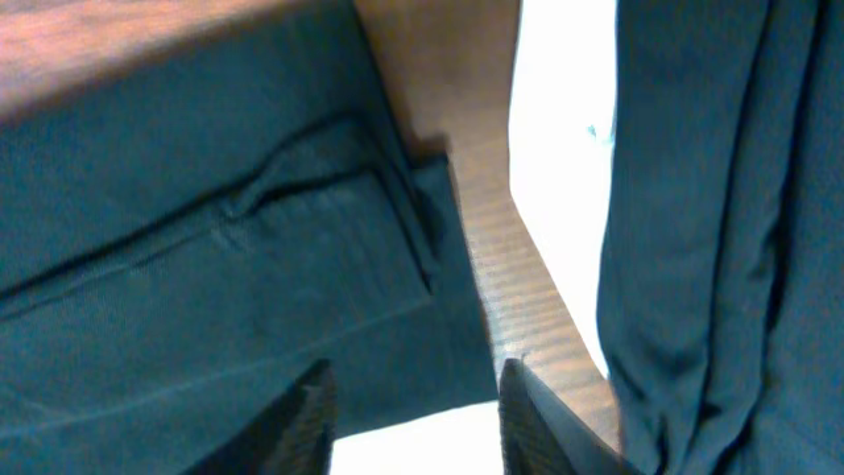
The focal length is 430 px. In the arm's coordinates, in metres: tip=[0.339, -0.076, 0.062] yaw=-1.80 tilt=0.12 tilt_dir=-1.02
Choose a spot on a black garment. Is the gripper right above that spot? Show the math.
Black garment: at (722, 290)
Going straight down, the gripper lands at: (401, 263)
Offset right in the image ~ 0.120 m
Offset up in the image ~ -0.008 m
Image right, in the arm's axes = (cos(yaw), sin(yaw)) = (cos(-1.80), sin(-1.80)) = (-0.227, -0.974)
Image up, in the arm's axes = (-sin(yaw), cos(yaw)) = (0.974, -0.227)
Move = offset right * image right + offset up * image up = 0.120 * (-0.227, -0.974) + (-0.008) * (0.974, -0.227) = (-0.035, -0.115) m
New position = tip + move = (0.339, -0.076) + (-0.035, -0.115) = (0.304, -0.191) m
Length of the move = sqrt((-0.035)**2 + (-0.115)**2) = 0.120 m
Lined up (within 0.02 m)? 0.120 >= 0.02, so no
